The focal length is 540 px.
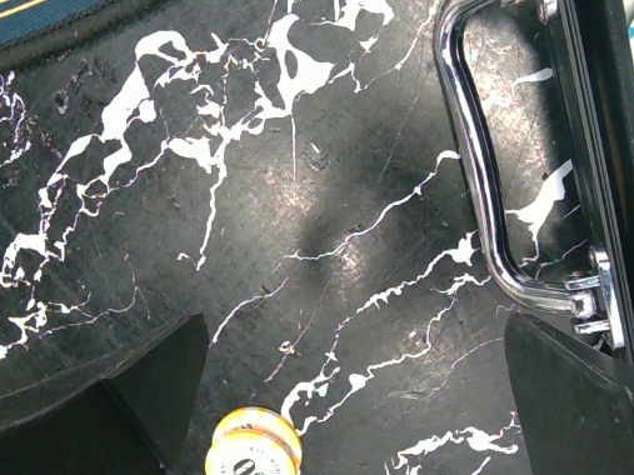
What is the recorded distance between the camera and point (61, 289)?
241mm

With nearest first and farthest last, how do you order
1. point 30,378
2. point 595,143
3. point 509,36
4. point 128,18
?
point 595,143, point 509,36, point 128,18, point 30,378

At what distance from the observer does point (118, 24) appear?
20.9cm

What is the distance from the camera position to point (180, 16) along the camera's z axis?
20.5 centimetres

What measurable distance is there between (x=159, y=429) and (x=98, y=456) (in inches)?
1.06

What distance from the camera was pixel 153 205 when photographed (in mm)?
224

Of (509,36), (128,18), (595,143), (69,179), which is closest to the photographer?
(595,143)

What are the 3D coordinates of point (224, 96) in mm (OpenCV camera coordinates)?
(-34, -53, 208)

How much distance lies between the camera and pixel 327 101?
0.658 feet

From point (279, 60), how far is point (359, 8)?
0.034m

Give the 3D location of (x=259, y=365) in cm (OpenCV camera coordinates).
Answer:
(-2.4, 5.4, 23.0)

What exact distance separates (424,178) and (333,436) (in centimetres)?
11.7

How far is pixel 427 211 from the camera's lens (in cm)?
20.2

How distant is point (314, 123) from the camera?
0.203m

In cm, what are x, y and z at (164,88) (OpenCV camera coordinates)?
(-5.7, -5.6, 21.2)

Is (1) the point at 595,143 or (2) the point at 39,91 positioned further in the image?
(2) the point at 39,91

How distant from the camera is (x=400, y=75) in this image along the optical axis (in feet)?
0.634

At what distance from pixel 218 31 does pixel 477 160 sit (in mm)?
105

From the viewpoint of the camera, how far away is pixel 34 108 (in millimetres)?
225

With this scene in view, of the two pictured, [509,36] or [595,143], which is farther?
[509,36]

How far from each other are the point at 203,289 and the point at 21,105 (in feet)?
0.334

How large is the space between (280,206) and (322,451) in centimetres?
10.8

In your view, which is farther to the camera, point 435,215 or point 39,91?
point 39,91
